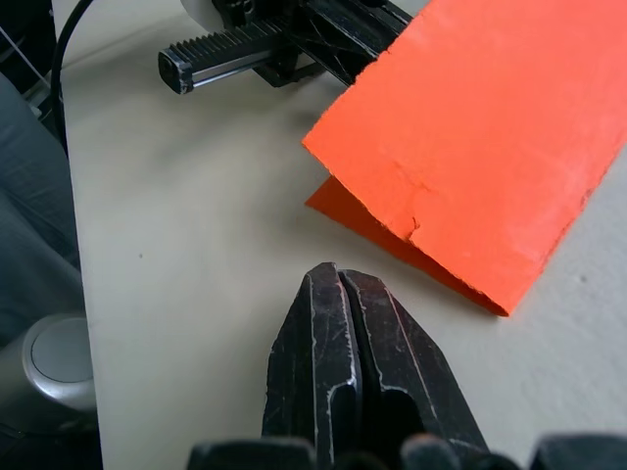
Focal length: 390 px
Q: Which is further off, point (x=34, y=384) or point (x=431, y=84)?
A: point (x=34, y=384)
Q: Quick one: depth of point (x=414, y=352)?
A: approximately 6.4 centimetres
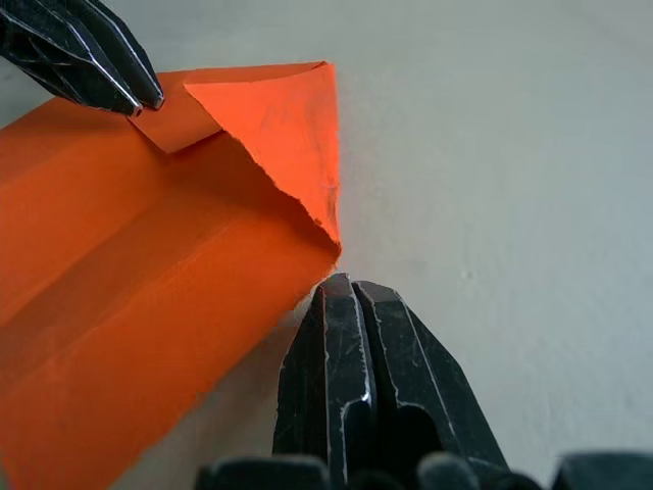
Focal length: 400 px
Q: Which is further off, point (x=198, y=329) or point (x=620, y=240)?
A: point (x=620, y=240)
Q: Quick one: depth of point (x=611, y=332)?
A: approximately 10.2 centimetres
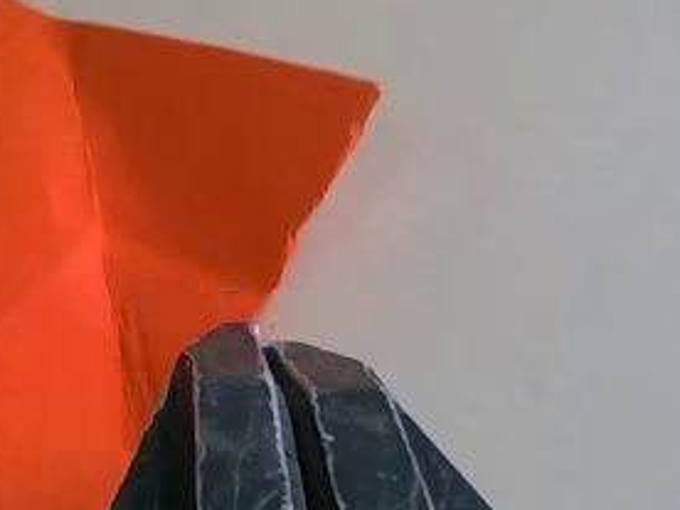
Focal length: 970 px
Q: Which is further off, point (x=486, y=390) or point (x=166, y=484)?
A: point (x=486, y=390)
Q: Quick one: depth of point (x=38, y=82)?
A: approximately 15.2 centimetres
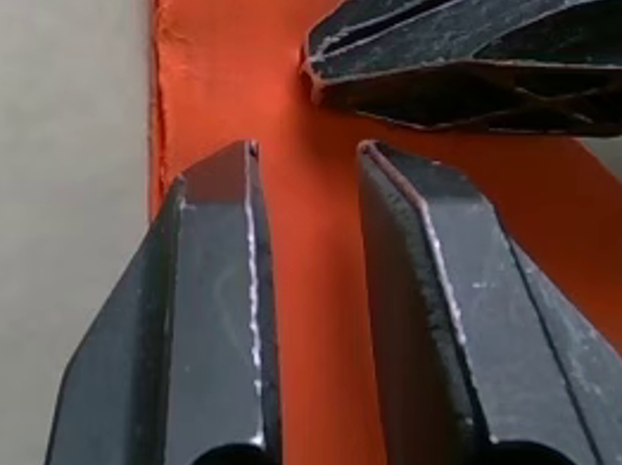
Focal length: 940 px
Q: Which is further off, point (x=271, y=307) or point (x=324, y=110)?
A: point (x=324, y=110)
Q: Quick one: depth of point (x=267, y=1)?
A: approximately 12.3 centimetres
